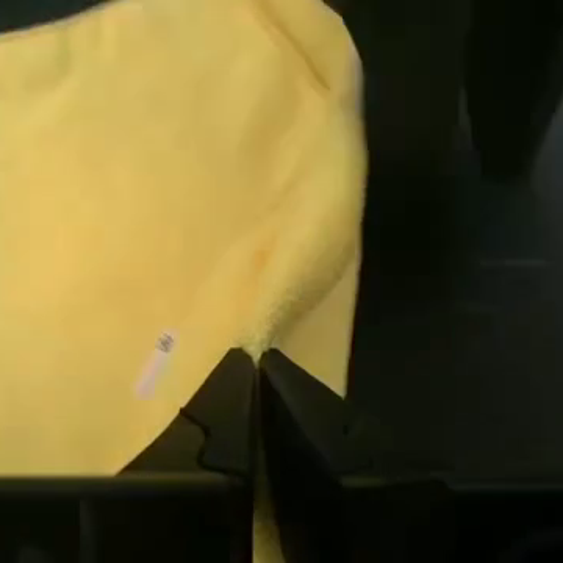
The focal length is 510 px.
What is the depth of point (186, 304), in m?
0.164
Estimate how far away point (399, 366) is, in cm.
16.6
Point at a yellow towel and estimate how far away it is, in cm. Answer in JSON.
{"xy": [127, 146], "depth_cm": 18.7}
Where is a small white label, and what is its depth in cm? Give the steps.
Pixel: (154, 368)
Endpoints: (140, 398), (171, 333)
Span in pixels = sqrt((171 - 140)**2 + (398 - 333)**2) = 72 px
True span ~ 2.2 cm
Distance from the camera = focal length * true span / span in pixels = 510 * 2.2 / 72 = 15.6 cm
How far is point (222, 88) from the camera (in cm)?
18.6
